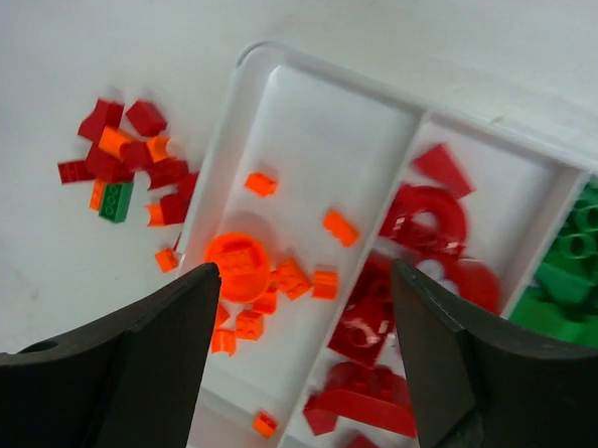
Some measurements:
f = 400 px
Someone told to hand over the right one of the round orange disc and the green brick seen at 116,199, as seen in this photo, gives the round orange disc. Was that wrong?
no
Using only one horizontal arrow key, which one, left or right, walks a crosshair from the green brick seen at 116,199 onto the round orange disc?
right
